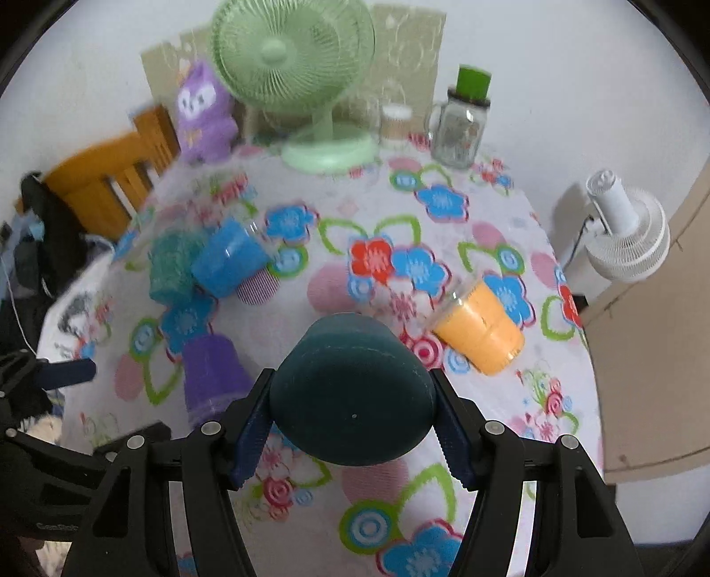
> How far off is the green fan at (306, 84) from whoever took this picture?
about 24.4 cm
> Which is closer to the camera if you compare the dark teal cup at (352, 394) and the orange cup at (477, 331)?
the dark teal cup
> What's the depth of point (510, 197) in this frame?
about 38.8 cm
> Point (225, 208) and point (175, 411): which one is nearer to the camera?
point (175, 411)
